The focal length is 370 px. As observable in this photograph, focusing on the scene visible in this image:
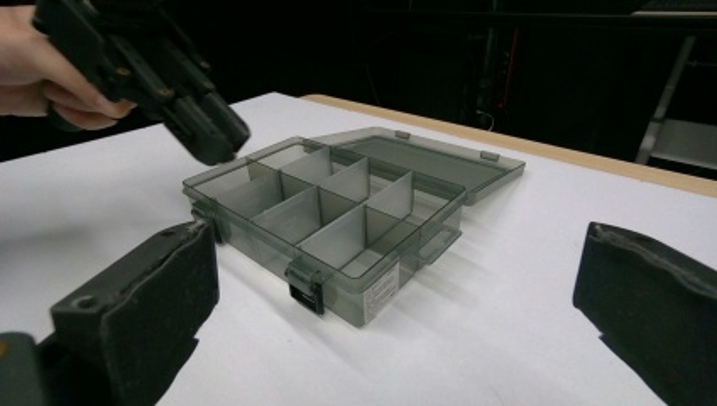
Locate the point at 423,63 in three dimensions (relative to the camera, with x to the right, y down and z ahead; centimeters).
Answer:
(30.2, -64.1, 168.9)

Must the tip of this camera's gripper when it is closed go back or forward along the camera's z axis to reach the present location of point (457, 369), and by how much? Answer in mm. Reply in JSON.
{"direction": "forward", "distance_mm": 84}

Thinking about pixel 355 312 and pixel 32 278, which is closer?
pixel 355 312

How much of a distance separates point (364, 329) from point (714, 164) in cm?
176.3

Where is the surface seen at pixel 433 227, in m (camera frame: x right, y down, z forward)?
(0.050, 0.017, 0.245)

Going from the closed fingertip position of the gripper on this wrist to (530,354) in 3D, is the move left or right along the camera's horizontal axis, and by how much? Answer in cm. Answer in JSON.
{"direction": "right", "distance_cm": 8.6}

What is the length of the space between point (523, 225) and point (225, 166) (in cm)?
26.5

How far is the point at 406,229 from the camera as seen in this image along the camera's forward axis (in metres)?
0.245

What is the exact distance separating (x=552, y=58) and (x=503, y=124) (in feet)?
1.084

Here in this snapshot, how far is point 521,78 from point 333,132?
1330mm

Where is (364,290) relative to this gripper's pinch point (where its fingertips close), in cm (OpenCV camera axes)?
(-0.5, 4.1, 8.9)

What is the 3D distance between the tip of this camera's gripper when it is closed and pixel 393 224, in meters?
0.140

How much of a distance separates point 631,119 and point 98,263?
167.3cm

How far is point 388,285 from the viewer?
226mm

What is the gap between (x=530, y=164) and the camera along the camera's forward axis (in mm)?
402

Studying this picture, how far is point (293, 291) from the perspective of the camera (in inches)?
9.34

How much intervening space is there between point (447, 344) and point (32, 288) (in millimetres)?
296

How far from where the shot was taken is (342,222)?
0.253m

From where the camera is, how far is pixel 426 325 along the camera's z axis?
0.730 feet

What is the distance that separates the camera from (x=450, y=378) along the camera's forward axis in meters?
0.192

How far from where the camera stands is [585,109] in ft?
4.667

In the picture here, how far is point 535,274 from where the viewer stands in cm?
25.5

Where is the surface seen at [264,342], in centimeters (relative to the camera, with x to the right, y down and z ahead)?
(-5.5, 8.2, 21.6)

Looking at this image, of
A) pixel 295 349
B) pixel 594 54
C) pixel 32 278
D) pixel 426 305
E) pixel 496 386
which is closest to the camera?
pixel 496 386

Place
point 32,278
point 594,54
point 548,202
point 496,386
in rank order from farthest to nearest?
point 594,54 → point 548,202 → point 32,278 → point 496,386

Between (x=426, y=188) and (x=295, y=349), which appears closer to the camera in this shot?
(x=295, y=349)

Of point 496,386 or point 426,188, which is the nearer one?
point 496,386
